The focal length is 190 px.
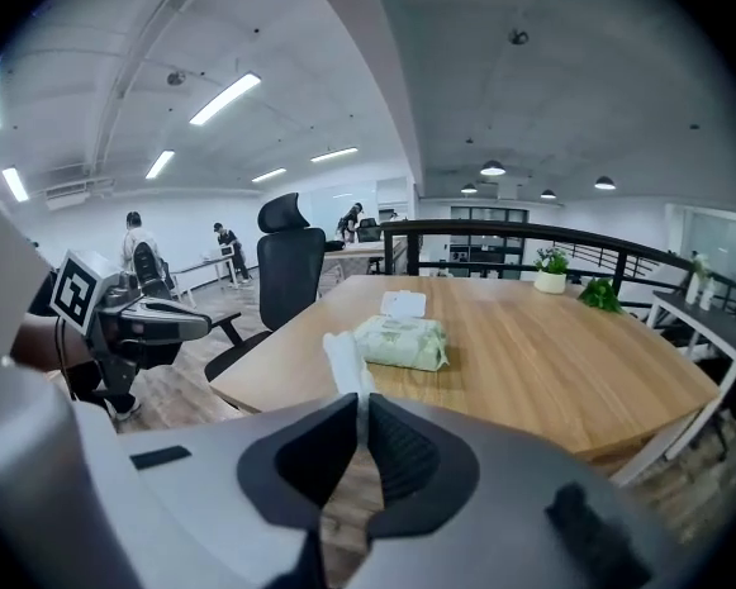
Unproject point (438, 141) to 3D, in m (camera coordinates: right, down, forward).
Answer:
(1.767, -3.811, 3.903)

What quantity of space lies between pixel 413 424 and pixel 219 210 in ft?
22.108

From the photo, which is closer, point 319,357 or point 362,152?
point 319,357

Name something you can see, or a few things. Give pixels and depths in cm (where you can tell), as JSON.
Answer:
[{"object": "pack", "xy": [402, 341], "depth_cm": 30.8}, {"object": "wipe", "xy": [346, 362]}]

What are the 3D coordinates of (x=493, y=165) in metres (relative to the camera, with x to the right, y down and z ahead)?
(2.574, -2.668, 3.126)

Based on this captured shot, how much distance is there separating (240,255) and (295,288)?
453.2 centimetres

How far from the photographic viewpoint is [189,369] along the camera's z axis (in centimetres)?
140.0

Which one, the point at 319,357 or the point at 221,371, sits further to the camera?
the point at 221,371

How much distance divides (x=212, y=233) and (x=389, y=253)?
5789 millimetres

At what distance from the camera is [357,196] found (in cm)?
515.8

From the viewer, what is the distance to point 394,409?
0.275 ft

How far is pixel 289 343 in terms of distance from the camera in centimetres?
41.9

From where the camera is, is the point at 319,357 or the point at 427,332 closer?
the point at 427,332

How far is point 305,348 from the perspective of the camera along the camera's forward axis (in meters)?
0.398

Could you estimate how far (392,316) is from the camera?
38.7 centimetres

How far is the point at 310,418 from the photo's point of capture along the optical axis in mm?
71

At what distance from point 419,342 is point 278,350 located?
1.003ft

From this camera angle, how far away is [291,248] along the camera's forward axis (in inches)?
35.91
